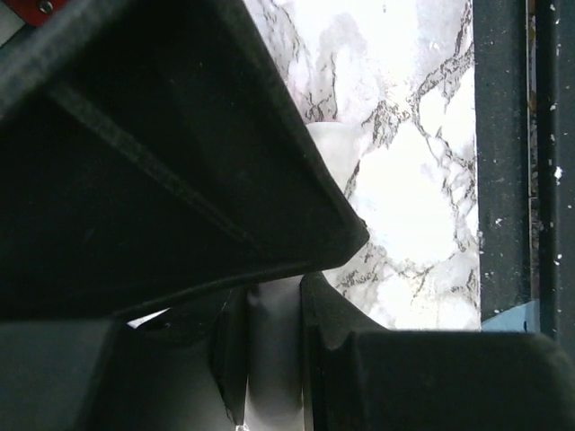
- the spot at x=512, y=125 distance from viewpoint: 152 millimetres
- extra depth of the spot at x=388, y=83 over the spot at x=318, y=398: 78 millimetres
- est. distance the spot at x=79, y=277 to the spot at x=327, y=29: 127 millimetres
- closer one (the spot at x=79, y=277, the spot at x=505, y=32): the spot at x=79, y=277
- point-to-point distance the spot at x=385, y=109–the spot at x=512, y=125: 59 millimetres
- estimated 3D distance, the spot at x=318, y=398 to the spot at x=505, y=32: 163 millimetres
